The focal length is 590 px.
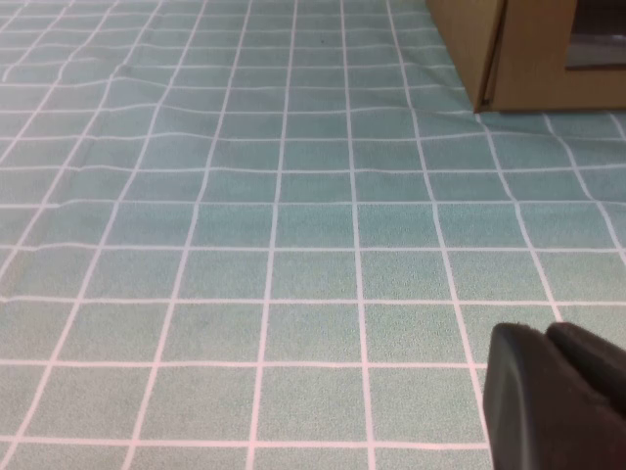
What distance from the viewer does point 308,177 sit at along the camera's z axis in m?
0.374

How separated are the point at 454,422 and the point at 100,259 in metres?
0.198

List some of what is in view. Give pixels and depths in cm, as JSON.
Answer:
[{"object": "box", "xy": [518, 50], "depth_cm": 39.0}]

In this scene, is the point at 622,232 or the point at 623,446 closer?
the point at 623,446

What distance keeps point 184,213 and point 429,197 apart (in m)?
0.147

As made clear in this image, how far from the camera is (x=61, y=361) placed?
0.269 metres

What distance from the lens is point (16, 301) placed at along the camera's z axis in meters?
0.298

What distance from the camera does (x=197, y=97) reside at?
1.501ft

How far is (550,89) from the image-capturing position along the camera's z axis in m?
0.408

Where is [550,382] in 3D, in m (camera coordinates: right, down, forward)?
(0.037, 0.021, 0.092)

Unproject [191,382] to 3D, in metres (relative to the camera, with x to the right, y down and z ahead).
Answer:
(-0.050, 0.061, 0.260)

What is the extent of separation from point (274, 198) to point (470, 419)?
6.86 inches

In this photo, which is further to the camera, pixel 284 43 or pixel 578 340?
pixel 284 43

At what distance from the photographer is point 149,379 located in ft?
0.857

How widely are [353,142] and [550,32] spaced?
0.142 metres

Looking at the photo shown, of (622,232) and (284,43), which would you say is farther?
(284,43)

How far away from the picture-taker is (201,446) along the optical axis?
0.778 ft

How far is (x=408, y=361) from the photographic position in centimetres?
26.7
